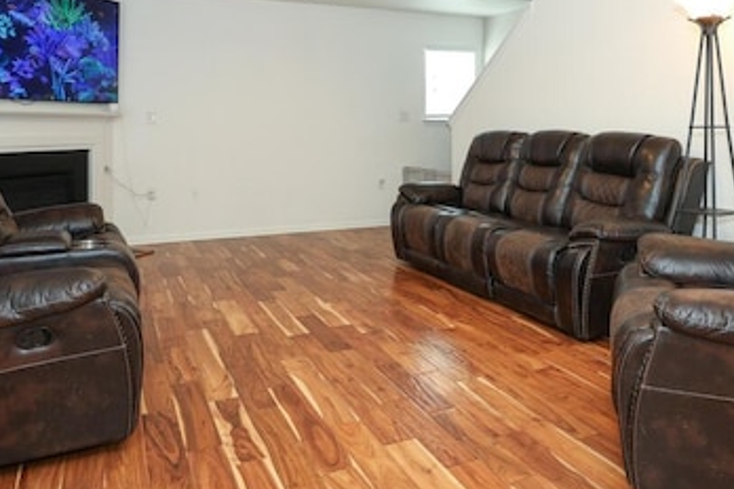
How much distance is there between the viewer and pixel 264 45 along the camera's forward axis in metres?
5.99

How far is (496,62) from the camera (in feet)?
16.5

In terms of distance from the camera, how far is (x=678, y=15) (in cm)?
350

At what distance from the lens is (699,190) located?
10.8 feet

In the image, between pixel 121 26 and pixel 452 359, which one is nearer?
pixel 452 359

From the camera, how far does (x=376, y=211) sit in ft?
22.4

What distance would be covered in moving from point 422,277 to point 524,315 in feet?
3.46

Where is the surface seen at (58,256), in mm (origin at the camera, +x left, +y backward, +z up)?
(1315, -2686, -34)

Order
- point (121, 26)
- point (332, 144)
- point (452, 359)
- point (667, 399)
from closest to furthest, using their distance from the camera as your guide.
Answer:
point (667, 399), point (452, 359), point (121, 26), point (332, 144)

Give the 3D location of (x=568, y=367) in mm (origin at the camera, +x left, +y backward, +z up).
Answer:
(-903, -2777, -535)

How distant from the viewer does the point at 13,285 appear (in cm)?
191

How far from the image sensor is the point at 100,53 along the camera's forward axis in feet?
16.7

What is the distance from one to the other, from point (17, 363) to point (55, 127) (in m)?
3.65

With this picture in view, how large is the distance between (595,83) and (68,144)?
420 cm

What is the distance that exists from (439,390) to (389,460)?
557mm

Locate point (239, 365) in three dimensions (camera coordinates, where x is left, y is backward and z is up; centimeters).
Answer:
(57, -287, -53)

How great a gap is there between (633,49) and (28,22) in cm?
435

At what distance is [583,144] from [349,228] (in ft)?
10.5

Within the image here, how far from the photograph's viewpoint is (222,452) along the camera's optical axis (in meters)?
2.15

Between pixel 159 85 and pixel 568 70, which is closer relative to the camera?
pixel 568 70

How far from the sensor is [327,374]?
9.03ft

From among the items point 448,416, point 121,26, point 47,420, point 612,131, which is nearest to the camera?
point 47,420

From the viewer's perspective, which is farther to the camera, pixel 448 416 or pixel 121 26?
pixel 121 26
